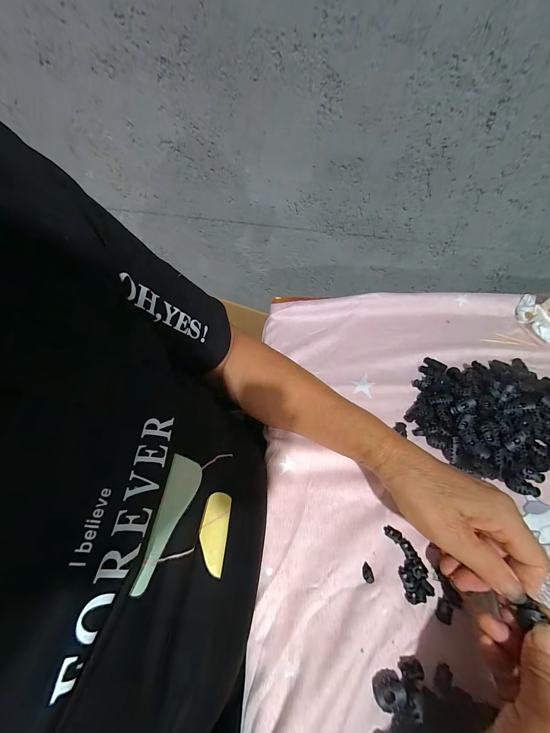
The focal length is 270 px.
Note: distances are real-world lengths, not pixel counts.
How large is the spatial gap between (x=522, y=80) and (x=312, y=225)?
1.418 feet

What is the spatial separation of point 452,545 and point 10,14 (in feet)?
3.422

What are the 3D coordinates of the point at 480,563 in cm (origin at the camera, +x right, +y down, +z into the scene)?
(14.7, 14.1, 19.6)

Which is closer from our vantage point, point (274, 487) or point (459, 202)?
point (274, 487)

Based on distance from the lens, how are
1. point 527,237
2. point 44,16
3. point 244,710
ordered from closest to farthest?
point 244,710, point 44,16, point 527,237

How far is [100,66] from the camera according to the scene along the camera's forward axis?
1.752 feet

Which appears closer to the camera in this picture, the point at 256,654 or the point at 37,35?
the point at 256,654

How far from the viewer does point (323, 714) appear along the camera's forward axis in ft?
0.646

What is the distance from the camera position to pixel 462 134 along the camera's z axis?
540 mm

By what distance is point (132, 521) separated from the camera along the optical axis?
0.512 feet

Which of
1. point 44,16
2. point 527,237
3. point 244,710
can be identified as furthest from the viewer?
point 527,237

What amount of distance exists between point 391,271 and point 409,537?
71.2 centimetres

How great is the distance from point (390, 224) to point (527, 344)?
0.428 metres

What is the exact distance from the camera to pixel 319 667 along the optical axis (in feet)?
0.695

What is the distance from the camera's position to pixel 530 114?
1.655 ft

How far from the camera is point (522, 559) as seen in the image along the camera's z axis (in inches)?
7.83

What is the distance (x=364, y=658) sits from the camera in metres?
0.216

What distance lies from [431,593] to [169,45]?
35.27 inches

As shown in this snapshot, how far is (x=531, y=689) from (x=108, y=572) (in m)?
0.252

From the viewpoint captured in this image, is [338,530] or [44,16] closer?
[338,530]

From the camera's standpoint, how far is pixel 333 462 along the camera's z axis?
1.010ft

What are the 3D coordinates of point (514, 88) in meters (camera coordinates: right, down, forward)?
(0.425, -0.493, 0.486)

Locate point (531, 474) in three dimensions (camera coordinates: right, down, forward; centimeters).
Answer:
(27.8, 11.8, 29.8)
